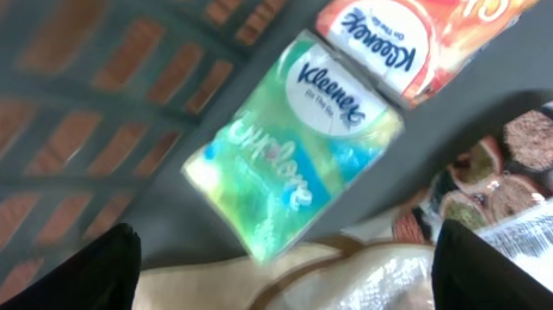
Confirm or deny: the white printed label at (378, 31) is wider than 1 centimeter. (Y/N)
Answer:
Y
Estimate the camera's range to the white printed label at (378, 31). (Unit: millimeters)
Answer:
The depth is 140 millimeters.
